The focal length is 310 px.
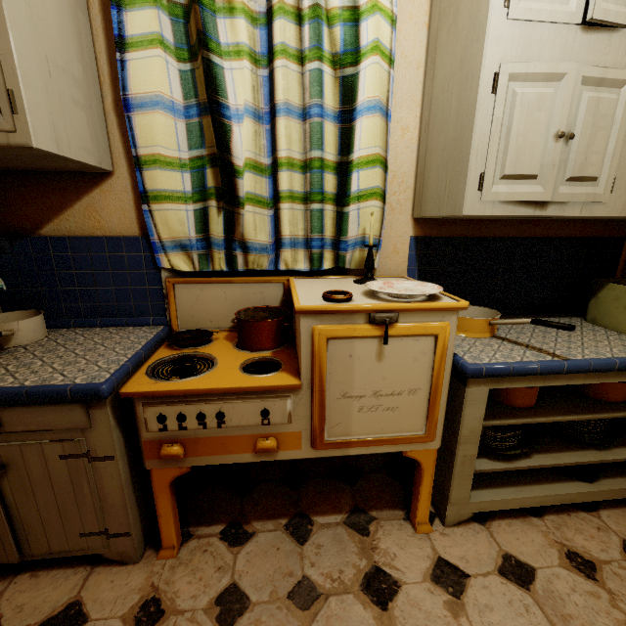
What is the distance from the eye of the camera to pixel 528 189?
1170 millimetres

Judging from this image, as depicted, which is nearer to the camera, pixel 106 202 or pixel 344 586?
pixel 344 586

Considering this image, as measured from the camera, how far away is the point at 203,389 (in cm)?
108

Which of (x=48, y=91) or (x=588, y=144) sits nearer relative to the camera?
(x=48, y=91)

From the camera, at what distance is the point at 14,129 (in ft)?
3.13

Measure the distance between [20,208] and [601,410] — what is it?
281 cm

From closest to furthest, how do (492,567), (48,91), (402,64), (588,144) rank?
1. (48,91)
2. (588,144)
3. (492,567)
4. (402,64)

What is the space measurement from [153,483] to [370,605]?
0.91 metres

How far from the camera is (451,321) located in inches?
44.8

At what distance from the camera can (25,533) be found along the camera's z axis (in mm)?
1158

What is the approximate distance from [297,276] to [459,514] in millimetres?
1367

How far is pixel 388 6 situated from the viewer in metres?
1.31

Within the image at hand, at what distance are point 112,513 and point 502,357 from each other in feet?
5.32

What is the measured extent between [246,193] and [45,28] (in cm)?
80

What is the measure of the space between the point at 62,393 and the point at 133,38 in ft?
4.56

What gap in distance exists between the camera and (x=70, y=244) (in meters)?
1.48

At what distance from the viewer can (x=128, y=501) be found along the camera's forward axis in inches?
47.1

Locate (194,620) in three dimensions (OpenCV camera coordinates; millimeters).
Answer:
(-412, 1065, 1084)

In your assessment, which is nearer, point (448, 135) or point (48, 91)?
point (48, 91)

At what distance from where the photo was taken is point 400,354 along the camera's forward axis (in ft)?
3.74

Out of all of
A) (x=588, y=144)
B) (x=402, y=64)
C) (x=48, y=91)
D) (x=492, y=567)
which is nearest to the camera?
(x=48, y=91)

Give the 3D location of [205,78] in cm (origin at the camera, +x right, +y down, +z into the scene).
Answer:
(-44, -96, 128)

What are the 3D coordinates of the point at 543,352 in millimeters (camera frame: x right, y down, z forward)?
(957, 165, 1301)
